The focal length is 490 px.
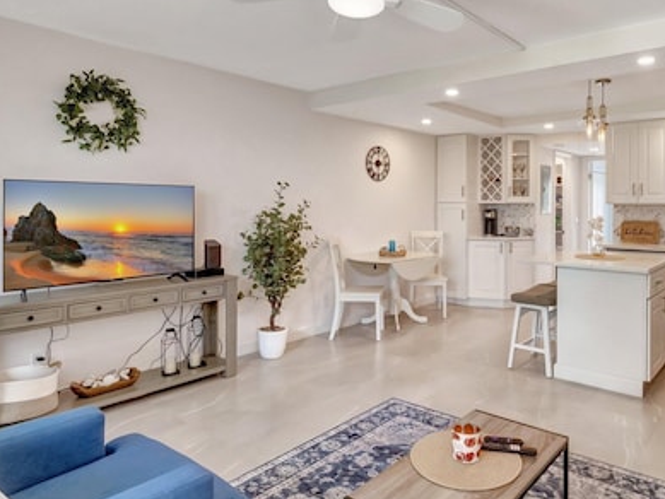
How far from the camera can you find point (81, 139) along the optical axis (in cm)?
351

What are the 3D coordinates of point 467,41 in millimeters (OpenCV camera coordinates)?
(907, -1393, 3059)

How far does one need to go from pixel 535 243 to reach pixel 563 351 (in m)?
2.91

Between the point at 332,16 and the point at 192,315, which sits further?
the point at 192,315

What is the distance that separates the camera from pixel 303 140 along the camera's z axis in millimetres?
4829

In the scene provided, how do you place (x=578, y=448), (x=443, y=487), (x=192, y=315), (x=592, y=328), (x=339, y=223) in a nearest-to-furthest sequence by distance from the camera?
(x=443, y=487), (x=578, y=448), (x=592, y=328), (x=192, y=315), (x=339, y=223)

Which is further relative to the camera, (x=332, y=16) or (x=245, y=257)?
(x=245, y=257)

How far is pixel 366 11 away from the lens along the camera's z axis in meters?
1.96

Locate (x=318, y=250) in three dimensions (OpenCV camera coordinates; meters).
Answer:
(-0.11, 0.00, 5.11)

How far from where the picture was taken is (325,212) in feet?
16.8

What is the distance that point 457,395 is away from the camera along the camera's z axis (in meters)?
3.37

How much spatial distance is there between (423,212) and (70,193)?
13.5ft

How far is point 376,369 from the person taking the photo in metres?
3.98

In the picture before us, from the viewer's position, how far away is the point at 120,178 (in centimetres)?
372

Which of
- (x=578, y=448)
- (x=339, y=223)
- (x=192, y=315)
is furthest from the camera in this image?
(x=339, y=223)

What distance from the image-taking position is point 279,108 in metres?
4.59

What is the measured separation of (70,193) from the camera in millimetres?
3358

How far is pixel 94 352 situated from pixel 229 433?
1.30m

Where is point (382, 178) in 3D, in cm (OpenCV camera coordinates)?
(61, -85, 571)

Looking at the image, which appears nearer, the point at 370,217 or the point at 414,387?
the point at 414,387

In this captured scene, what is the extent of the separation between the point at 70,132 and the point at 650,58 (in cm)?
379

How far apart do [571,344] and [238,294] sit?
2684 mm

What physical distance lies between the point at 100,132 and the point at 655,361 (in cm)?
420
